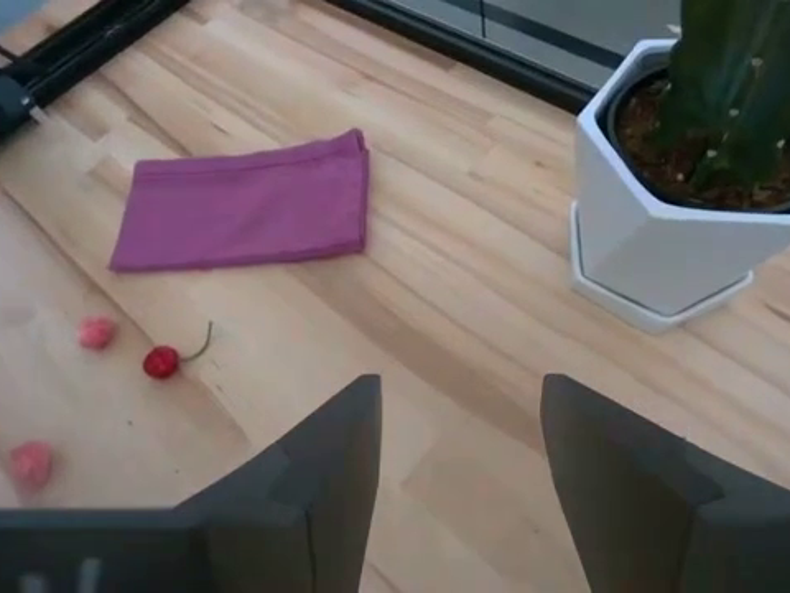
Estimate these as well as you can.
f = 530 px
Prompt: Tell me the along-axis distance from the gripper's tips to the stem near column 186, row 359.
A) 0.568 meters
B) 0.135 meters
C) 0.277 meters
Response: C)

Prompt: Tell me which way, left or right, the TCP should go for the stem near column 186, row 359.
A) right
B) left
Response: B)

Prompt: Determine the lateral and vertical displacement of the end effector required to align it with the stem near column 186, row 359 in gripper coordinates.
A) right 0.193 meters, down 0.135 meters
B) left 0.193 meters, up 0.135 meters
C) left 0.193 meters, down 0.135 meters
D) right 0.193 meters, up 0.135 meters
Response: C)

